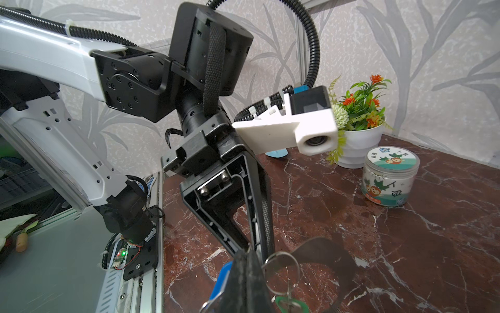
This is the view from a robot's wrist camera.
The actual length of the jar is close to 115 mm.
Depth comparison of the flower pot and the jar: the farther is the flower pot.
